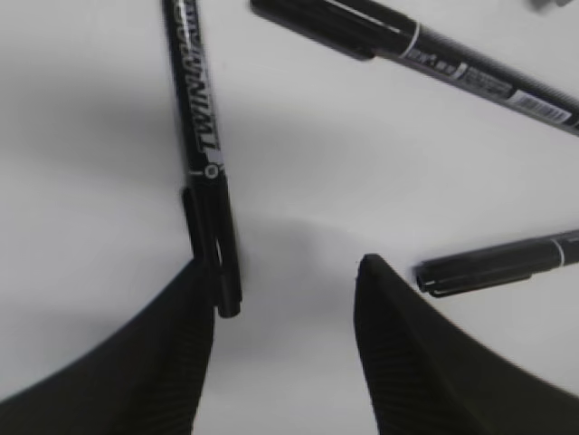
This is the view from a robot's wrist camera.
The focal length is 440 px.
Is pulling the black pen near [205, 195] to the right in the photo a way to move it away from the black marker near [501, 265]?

no

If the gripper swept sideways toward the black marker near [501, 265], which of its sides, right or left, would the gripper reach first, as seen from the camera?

left

